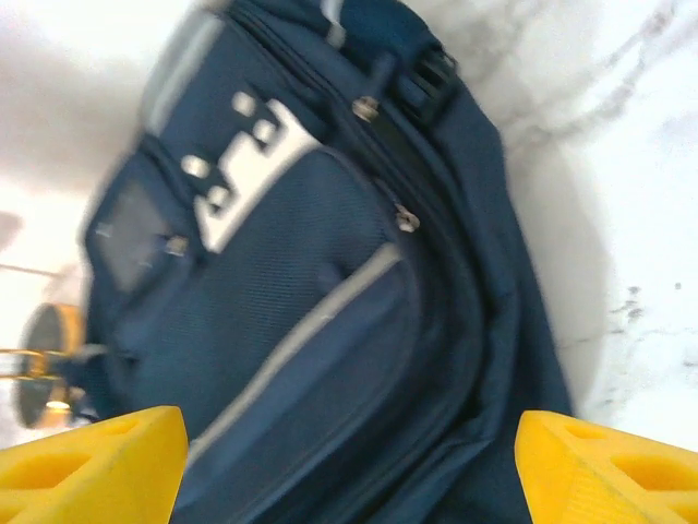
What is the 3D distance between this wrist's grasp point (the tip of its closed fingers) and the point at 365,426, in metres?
0.10

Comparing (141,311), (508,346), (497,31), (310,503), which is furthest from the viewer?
(141,311)

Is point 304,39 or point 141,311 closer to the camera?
point 304,39

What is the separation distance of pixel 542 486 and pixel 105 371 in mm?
366

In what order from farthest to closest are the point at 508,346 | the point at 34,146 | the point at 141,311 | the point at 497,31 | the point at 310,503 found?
the point at 34,146
the point at 141,311
the point at 497,31
the point at 310,503
the point at 508,346

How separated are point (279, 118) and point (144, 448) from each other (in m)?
0.23

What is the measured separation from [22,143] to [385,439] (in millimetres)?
443

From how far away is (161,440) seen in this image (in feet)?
0.27

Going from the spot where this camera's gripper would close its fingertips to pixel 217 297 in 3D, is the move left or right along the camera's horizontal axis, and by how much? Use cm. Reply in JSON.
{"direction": "left", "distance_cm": 8.3}

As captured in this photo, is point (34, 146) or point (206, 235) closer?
point (206, 235)

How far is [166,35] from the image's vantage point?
0.37 metres

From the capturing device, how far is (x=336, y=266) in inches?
8.37

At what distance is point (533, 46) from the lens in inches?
9.51

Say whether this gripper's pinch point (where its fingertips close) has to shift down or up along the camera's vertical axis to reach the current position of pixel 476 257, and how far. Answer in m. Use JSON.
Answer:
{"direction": "up", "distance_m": 0.040}

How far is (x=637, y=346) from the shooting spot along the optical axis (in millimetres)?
187

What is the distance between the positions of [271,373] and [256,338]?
0.079 ft

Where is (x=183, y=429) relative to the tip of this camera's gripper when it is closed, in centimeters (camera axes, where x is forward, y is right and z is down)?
(0.0, -3.7, 0.0)

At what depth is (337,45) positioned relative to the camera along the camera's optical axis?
267 mm

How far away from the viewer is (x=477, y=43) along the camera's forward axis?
0.26 meters

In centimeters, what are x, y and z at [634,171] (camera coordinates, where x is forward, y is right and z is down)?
(20.0, 13.4, -4.4)

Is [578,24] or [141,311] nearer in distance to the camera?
[578,24]

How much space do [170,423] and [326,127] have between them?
0.658ft

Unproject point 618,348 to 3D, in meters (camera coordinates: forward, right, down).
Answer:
(0.191, 0.121, 0.037)

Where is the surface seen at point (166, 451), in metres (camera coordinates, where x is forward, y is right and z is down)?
(0.085, -0.036, 0.037)

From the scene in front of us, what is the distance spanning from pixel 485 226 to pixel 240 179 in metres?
0.17

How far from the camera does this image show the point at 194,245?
306 millimetres

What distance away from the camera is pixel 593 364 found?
19.5cm
